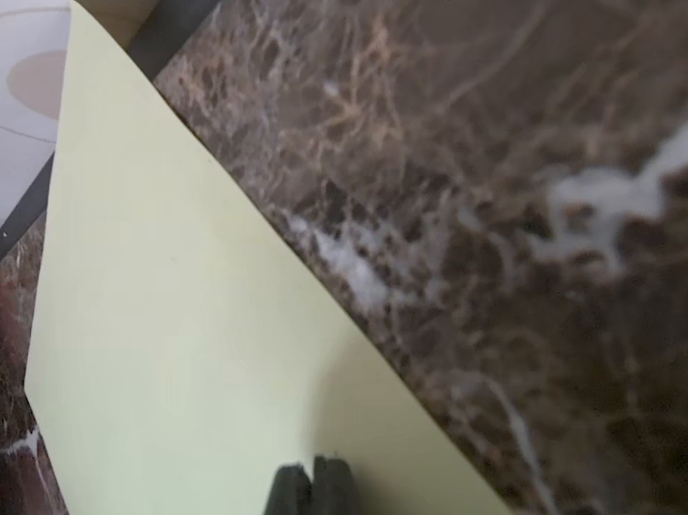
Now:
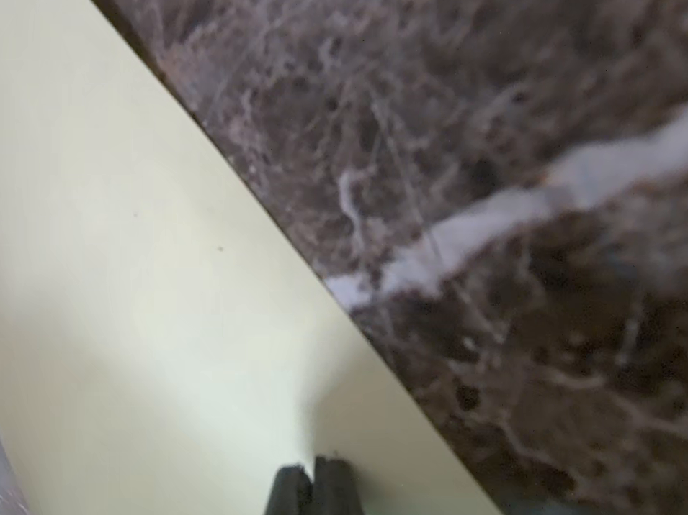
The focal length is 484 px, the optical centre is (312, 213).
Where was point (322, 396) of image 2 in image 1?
moved
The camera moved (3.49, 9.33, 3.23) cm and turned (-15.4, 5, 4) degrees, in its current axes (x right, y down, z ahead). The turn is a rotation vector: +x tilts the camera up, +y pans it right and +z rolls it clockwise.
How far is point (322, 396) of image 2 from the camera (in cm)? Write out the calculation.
In image 1: it moved, so can't triangulate
Depth by eye ≈ 8.9 cm
